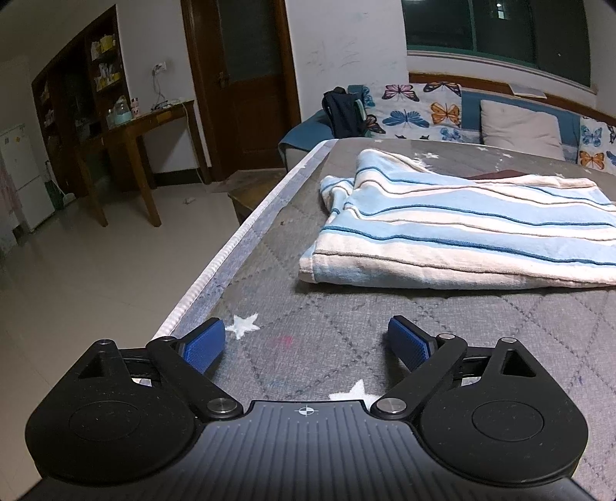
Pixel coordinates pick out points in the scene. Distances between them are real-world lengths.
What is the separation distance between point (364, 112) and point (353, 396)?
142.9 centimetres

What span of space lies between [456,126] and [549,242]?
1.598 m

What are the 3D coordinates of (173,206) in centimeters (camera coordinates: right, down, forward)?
(-103.8, -37.5, 205.9)

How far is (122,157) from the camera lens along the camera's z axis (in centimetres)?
238.2

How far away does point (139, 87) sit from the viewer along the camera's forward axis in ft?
6.565

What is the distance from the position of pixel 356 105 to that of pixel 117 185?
2.760m

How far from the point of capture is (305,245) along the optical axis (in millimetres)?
249

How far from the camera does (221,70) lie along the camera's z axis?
6.621ft

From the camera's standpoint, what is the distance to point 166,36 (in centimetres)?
169.0

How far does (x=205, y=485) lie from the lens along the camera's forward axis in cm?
3.6

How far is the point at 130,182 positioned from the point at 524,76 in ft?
12.846

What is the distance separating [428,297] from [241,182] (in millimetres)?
2239

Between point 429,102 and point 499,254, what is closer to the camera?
point 499,254

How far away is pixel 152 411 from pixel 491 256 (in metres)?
0.204

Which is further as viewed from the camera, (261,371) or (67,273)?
(67,273)

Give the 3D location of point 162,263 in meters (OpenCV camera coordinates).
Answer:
(-0.791, 0.048, 1.442)

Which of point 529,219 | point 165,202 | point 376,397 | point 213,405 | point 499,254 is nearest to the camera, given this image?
point 213,405

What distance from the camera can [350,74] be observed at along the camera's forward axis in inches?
65.50

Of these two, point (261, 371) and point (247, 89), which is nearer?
point (261, 371)

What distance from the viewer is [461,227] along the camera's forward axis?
0.204 metres

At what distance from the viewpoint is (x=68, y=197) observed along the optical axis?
2.795 m

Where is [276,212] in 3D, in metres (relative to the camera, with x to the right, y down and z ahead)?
(-0.034, -0.045, 0.308)

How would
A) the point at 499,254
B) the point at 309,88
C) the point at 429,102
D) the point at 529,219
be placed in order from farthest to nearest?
the point at 309,88 → the point at 429,102 → the point at 529,219 → the point at 499,254
